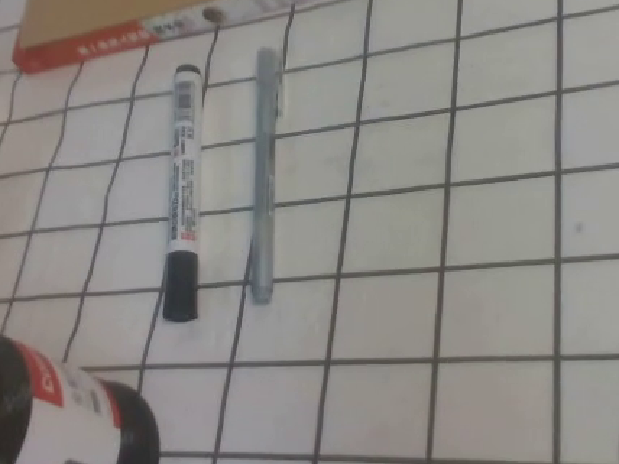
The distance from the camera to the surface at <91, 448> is 13.9 inches.
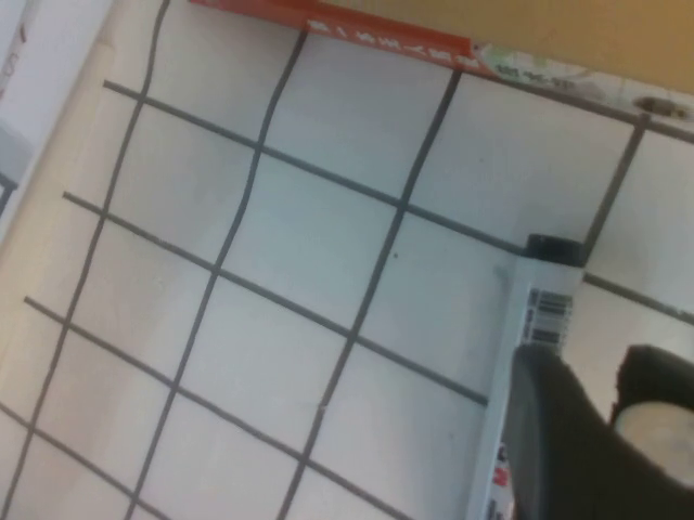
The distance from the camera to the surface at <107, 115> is 8.6 inches.
